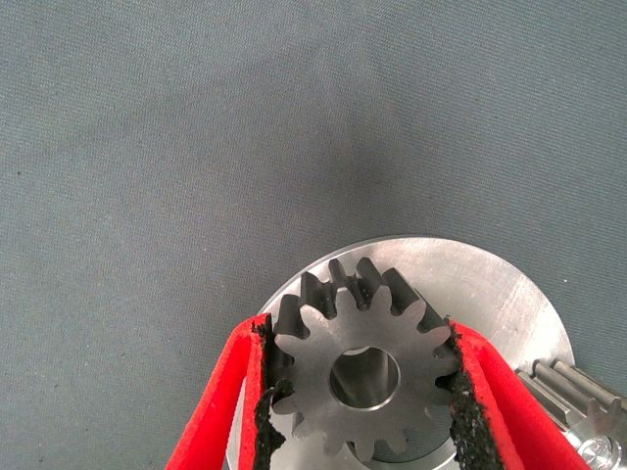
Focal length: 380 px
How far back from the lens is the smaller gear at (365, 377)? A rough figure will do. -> The camera is separated from the smaller gear at (365, 377) by 0.09 m.
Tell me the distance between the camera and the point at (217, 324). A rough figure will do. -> Measured from the camera, the point at (217, 324) is 0.14 m away.
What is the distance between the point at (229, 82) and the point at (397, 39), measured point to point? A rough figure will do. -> From the point at (229, 82) to the point at (397, 39) it is 0.06 m.
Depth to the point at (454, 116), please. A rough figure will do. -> From the lens, the point at (454, 116) is about 0.14 m away.
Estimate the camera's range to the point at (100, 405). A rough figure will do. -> The camera is separated from the point at (100, 405) by 0.14 m.
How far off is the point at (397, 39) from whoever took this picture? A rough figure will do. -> The estimated depth of the point at (397, 39) from the camera is 0.14 m.
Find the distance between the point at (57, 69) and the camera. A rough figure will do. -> The camera sees the point at (57, 69) at a depth of 0.13 m.
